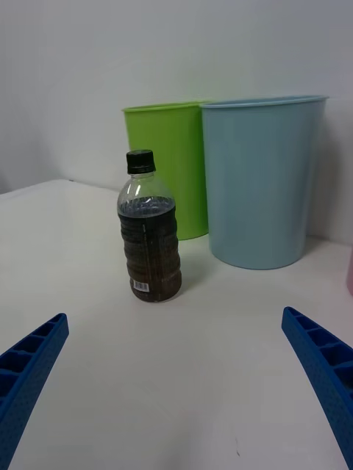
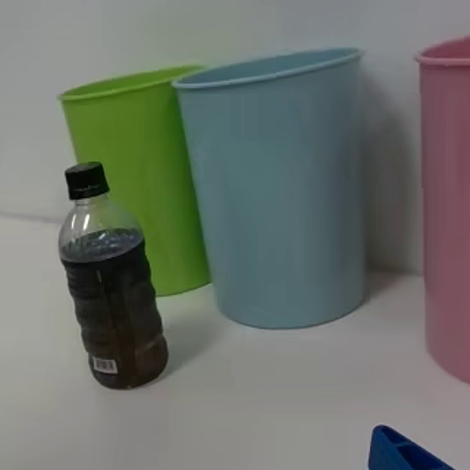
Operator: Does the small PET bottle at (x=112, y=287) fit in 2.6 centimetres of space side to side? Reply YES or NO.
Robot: NO
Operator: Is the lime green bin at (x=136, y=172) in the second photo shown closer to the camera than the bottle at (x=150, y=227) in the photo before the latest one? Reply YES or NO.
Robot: NO
